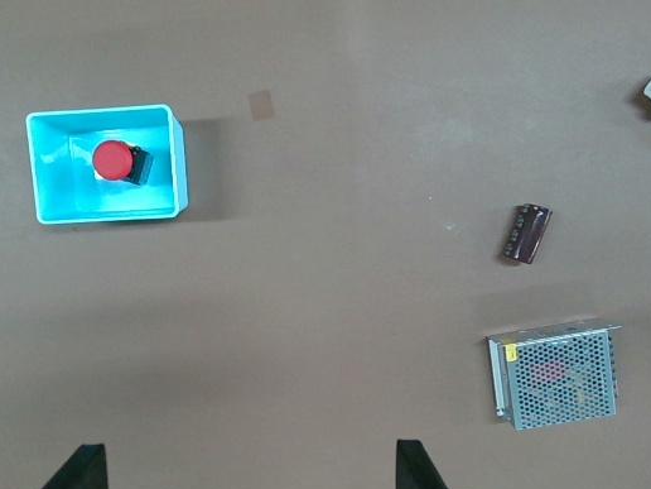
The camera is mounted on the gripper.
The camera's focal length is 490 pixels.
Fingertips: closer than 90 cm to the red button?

yes

